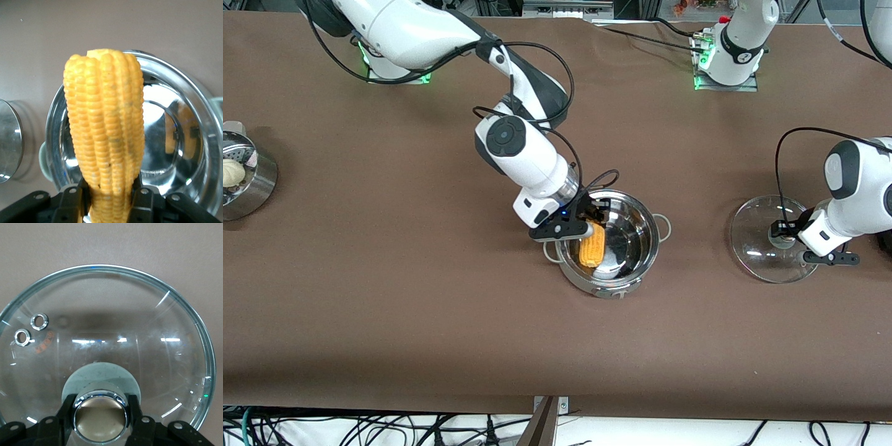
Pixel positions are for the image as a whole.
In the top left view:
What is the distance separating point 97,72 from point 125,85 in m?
0.017

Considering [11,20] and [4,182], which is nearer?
[11,20]

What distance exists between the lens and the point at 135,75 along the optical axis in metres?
0.103

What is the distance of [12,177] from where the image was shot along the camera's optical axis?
0.557 metres

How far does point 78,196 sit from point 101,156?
28 mm

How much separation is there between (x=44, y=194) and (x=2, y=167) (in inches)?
20.18

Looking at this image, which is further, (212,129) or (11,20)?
(11,20)

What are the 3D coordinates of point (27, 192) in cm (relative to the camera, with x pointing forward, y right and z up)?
(51.9, -23.4, -22.6)

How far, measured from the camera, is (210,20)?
0.274m

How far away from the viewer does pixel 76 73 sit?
0.100 metres

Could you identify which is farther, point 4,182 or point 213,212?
point 4,182

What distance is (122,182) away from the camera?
119 mm

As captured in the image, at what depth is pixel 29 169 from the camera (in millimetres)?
511

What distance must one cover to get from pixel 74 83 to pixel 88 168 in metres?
0.055

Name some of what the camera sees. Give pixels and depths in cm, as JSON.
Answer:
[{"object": "cob", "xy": [107, 130], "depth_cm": 10.7}]

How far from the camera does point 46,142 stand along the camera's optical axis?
10.67 inches

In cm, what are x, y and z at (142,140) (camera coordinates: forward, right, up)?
(11.8, 2.1, -1.9)

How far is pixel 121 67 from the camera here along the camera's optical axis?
0.327 feet
